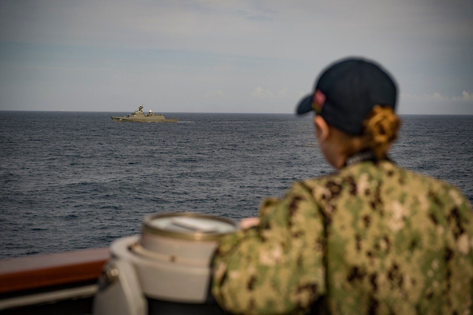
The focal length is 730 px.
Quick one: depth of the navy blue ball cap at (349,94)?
1.72 metres

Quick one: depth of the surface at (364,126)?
1.72 metres

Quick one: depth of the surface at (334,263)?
1.67 metres

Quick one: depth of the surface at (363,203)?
1.66 metres

